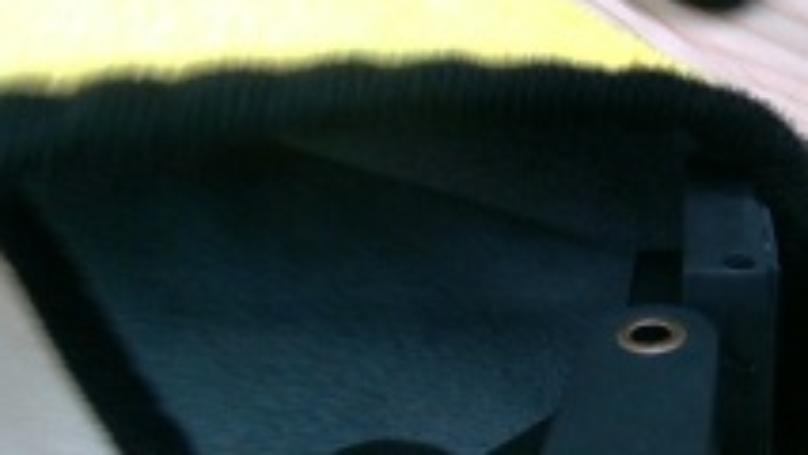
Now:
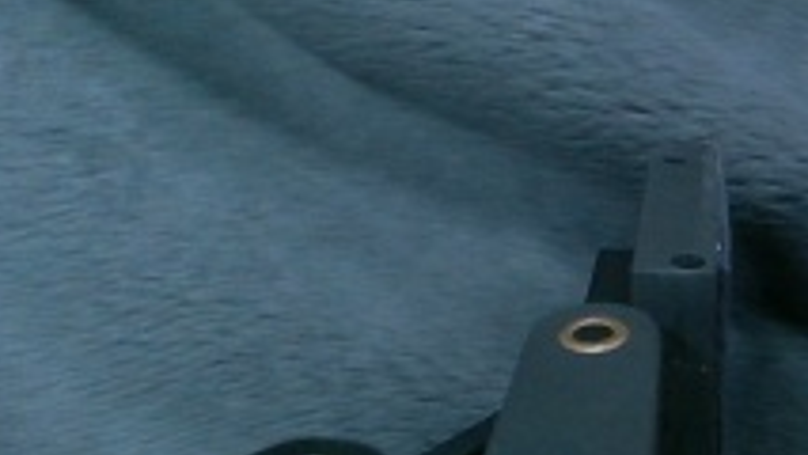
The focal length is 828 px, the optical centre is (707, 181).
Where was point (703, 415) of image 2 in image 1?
on the gripper
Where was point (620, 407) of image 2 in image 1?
on the gripper
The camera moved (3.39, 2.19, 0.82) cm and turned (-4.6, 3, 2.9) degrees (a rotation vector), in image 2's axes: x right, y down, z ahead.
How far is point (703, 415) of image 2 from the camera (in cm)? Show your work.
In image 1: it moves with the camera, so can't triangulate
Depth by eye: about 7.7 cm
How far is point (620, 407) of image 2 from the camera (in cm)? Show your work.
In image 1: it moves with the camera, so can't triangulate
Depth by eye: about 6.2 cm
